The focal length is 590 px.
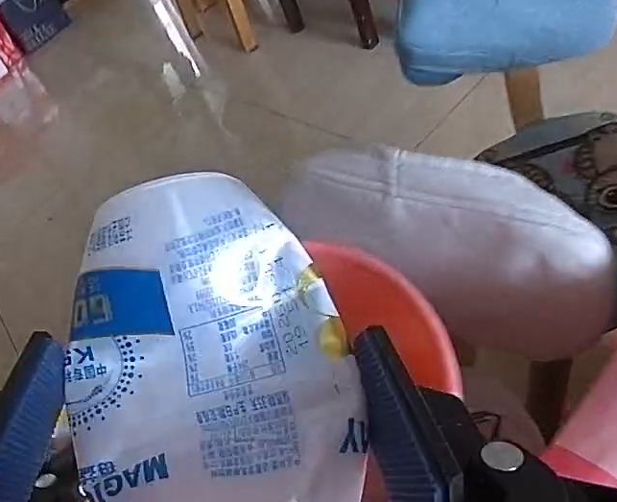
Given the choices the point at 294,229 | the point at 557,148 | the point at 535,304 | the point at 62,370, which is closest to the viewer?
the point at 62,370

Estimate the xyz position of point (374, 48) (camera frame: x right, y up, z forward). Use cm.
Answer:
(17.8, 50.4, 142.0)

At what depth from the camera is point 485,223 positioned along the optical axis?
0.339m

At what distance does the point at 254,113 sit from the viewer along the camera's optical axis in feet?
4.685

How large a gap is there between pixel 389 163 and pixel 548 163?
32.5 cm

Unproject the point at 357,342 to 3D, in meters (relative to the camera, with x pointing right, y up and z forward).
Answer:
(0.010, -0.019, 0.121)

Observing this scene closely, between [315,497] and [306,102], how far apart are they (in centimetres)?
133.7

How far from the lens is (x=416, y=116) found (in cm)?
119.8

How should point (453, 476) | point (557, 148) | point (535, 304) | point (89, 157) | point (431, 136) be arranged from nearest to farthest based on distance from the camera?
point (453, 476)
point (535, 304)
point (557, 148)
point (431, 136)
point (89, 157)

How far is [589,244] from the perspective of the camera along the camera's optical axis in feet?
1.017

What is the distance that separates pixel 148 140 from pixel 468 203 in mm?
1333

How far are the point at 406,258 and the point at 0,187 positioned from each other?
5.467 feet

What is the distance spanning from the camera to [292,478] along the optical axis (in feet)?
0.337

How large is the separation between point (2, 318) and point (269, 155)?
0.717 meters

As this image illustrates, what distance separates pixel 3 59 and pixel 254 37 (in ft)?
4.970

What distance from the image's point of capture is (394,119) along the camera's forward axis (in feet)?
4.002

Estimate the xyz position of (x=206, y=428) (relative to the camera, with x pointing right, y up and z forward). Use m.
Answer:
(-0.019, -0.035, 0.109)

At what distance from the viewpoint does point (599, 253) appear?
1.012 ft

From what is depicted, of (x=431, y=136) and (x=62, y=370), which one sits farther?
(x=431, y=136)

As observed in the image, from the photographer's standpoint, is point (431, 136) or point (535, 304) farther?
point (431, 136)

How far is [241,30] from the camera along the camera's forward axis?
1592 millimetres

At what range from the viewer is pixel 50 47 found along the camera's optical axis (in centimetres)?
254.4

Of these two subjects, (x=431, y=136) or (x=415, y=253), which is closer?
(x=415, y=253)
